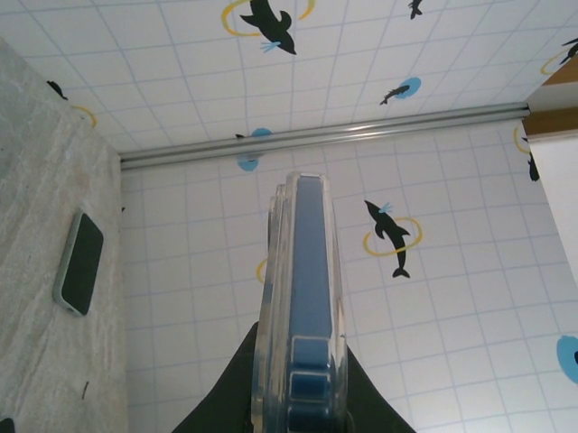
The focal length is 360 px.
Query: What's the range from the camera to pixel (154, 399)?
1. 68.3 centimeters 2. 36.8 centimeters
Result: 1. 68.3 centimeters
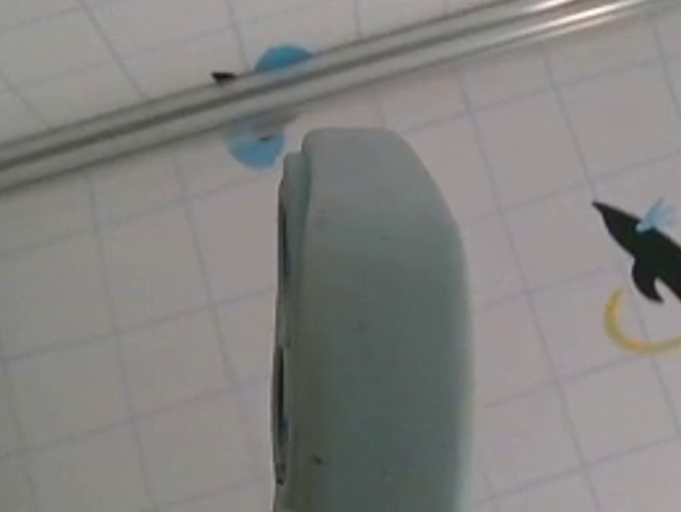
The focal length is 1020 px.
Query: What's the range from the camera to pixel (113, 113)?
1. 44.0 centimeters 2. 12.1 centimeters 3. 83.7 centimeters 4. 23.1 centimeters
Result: 3. 83.7 centimeters
